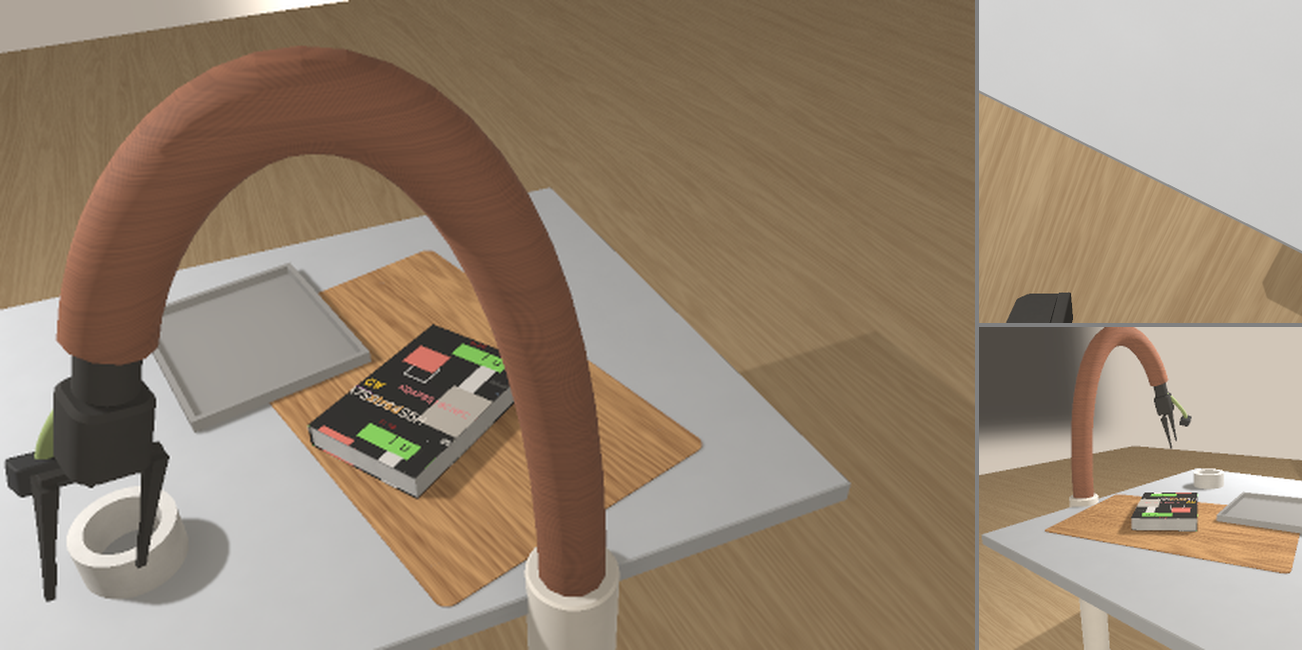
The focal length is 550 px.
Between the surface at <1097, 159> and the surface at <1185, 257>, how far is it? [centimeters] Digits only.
23.9
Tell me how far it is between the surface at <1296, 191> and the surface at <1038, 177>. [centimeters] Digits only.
87.2
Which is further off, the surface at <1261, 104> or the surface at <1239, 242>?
surface at <1239, 242>
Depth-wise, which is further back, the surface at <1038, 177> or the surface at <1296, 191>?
surface at <1038, 177>
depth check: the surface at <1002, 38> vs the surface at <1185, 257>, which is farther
surface at <1185, 257>
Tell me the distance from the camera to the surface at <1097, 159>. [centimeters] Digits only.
99.9
